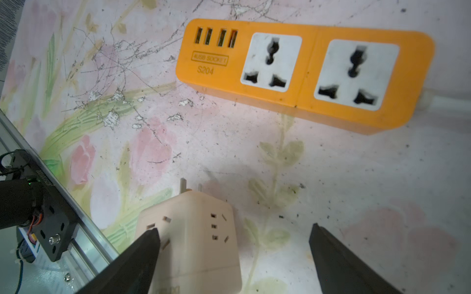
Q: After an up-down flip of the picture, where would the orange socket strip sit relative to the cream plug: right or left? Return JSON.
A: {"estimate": "right"}
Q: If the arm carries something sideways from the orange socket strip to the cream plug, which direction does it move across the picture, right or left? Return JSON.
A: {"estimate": "left"}
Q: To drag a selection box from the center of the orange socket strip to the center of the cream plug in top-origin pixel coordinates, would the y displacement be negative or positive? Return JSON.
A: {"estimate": "positive"}
